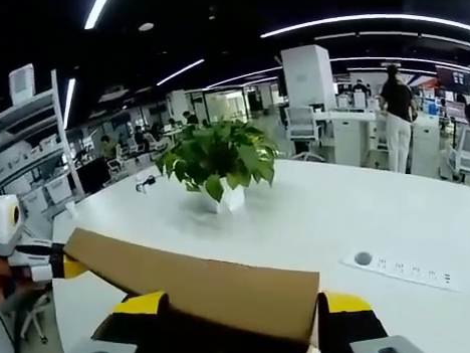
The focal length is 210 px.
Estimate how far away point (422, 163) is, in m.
1.933
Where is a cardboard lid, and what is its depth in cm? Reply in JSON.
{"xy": [262, 301], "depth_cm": 10.0}
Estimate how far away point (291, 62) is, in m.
4.512
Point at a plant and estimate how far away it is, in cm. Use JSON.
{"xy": [233, 151], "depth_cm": 56.3}
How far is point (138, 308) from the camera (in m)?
0.084
